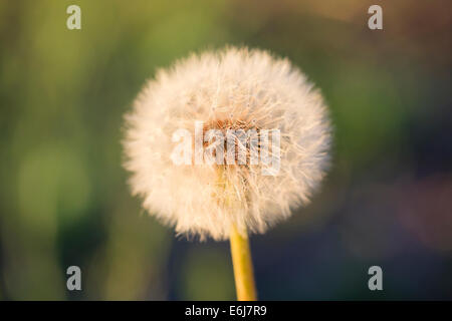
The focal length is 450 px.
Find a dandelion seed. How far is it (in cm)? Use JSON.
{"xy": [226, 183], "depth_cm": 9.0}
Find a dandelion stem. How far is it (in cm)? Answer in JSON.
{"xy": [242, 266], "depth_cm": 9.2}
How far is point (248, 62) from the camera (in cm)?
10.1
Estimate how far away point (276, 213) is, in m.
0.099
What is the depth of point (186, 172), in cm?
9.3
